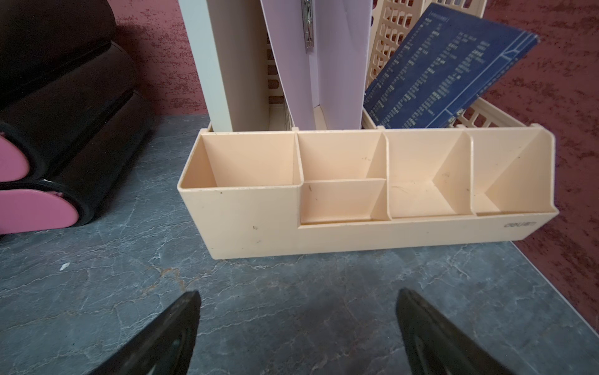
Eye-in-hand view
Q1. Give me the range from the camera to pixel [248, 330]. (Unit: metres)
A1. About 0.164m.

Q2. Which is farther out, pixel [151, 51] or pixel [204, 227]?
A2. pixel [151, 51]

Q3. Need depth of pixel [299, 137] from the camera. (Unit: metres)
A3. That's 0.185m.

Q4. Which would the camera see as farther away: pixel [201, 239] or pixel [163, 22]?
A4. My answer is pixel [163, 22].

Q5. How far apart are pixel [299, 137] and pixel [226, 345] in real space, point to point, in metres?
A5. The distance is about 0.163m.

